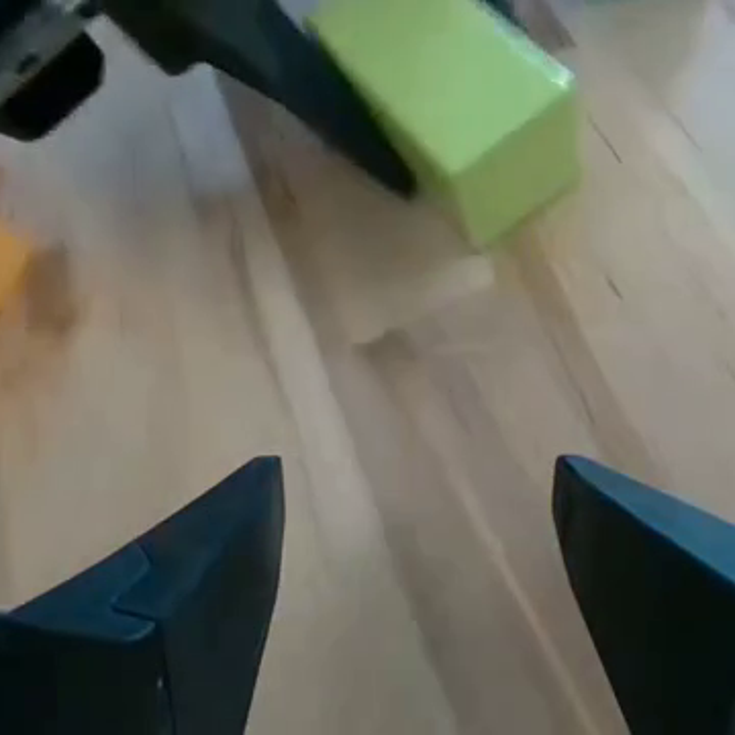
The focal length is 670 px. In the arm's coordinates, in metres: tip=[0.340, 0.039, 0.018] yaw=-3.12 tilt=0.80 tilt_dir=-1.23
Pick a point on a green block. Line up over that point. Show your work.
Green block: pixel (470, 94)
Spot straight below the gripper: (455, 508)
Offset right in the picture ≈ 0.013 m
Offset up in the picture ≈ 0.073 m
Picture right, in the arm's axes = (cos(yaw), sin(yaw)) = (cos(-3.12), sin(-3.12)) = (-1.000, -0.022)
Picture up, in the arm's axes = (-sin(yaw), cos(yaw)) = (0.022, -1.000)
Move = offset right × picture right + offset up × picture up = 0.013 × (-1.000, -0.022) + 0.073 × (0.022, -1.000) = (-0.011, -0.073) m
Target = tip + move = (0.340, 0.039) + (-0.011, -0.073) = (0.329, -0.034) m
Distance to move = √((-0.011)² + (-0.073)²) = 0.074 m
Lined up to begin with (within 0.02 m)? 0.074 ≥ 0.02, so no
